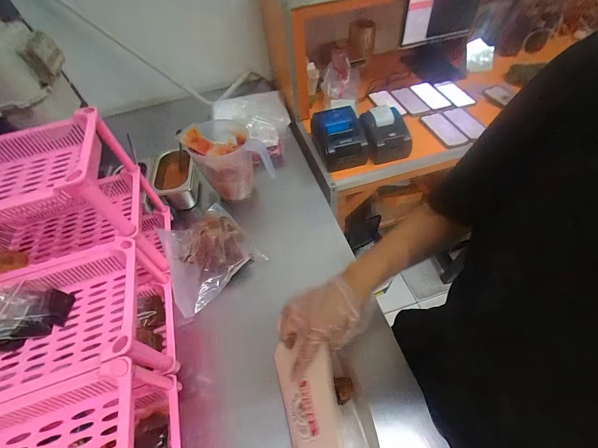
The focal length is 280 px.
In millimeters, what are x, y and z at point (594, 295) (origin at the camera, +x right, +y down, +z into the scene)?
(379, 92, 357)

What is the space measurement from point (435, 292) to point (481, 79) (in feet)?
3.20

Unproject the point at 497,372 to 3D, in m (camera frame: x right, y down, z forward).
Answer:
(0.279, 0.209, 0.392)

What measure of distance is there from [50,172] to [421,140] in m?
1.00

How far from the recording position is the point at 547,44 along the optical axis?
1.10 metres

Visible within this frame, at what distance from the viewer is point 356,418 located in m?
0.44

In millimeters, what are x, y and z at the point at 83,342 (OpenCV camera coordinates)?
(-337, 185, 436)

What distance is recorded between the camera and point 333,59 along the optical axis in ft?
3.17

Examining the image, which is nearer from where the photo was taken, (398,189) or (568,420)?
(568,420)

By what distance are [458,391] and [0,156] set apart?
840 mm

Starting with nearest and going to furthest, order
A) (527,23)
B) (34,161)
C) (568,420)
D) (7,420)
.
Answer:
1. (568,420)
2. (7,420)
3. (34,161)
4. (527,23)

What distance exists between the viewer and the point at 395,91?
1.02 meters

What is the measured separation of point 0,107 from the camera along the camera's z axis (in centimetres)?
56.3

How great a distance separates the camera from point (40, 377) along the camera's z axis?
410 millimetres

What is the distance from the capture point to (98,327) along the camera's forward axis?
448 mm

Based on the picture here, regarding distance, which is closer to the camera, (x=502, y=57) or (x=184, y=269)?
(x=184, y=269)

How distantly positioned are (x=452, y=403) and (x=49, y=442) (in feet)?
1.79

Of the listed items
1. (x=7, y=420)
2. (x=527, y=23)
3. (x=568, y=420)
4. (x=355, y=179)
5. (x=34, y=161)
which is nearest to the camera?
(x=568, y=420)

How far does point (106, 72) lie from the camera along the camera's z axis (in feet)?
3.39

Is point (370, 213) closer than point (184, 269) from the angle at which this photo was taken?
No

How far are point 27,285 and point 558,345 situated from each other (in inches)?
31.68

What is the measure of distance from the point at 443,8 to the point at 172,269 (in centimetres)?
100.5

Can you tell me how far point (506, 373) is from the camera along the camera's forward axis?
38.7 centimetres
